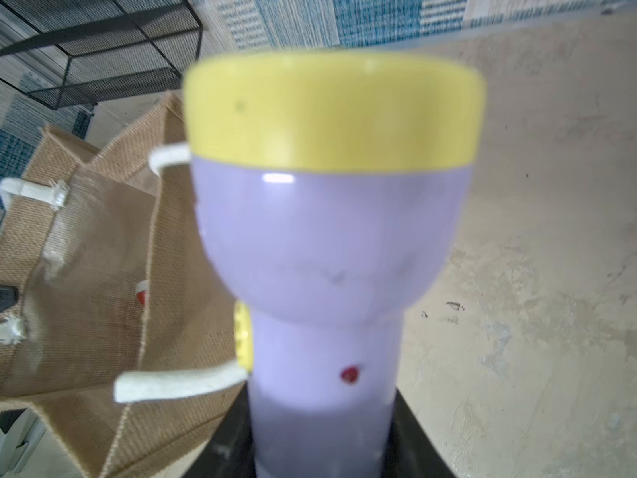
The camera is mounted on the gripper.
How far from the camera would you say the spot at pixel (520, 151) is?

36.5 cm

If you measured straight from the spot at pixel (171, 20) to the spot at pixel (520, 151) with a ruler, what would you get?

60.0 cm

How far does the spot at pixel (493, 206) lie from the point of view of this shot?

35.7 cm

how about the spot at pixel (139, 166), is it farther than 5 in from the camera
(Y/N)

Y

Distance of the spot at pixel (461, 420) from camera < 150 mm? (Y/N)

N

